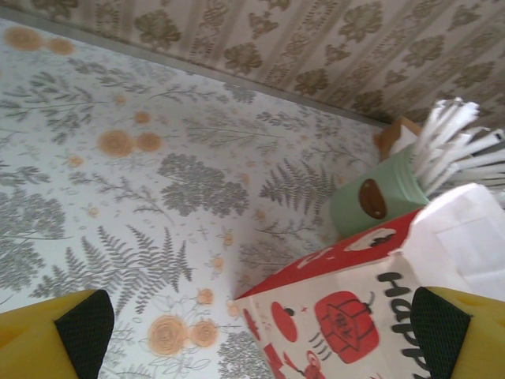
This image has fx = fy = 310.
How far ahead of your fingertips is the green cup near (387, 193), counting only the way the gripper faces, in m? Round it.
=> About 0.29 m
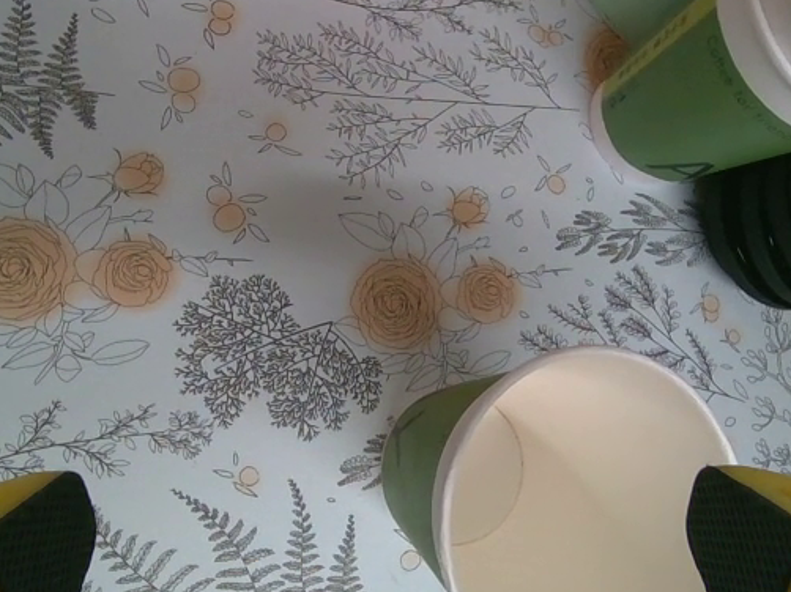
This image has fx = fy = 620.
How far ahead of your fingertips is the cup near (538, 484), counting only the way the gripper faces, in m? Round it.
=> About 0.12 m
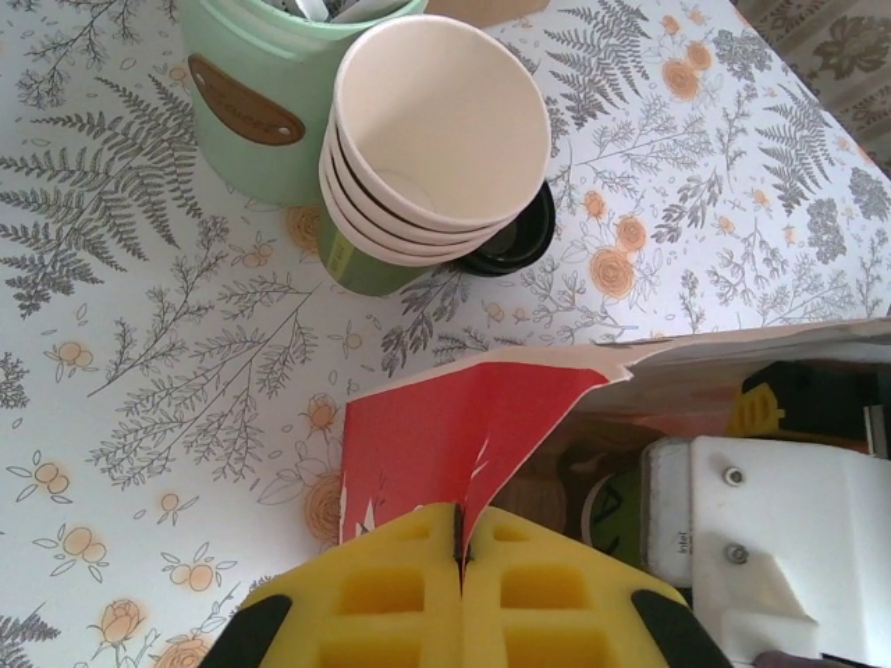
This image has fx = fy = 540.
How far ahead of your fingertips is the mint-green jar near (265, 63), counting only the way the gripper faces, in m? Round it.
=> About 0.17 m
